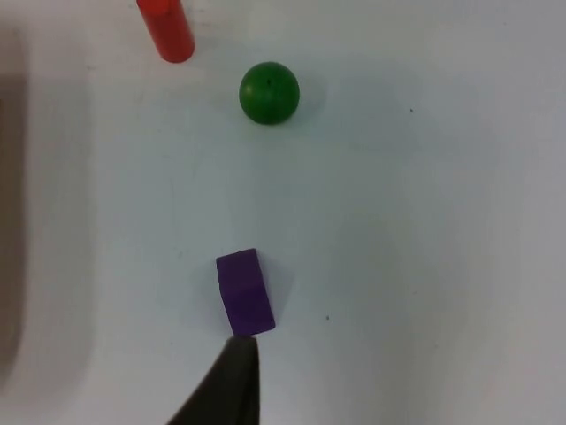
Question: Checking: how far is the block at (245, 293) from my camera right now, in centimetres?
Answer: 34.4 centimetres from the camera.

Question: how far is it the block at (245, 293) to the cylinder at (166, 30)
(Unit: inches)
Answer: Somewhere around 7.7 inches.

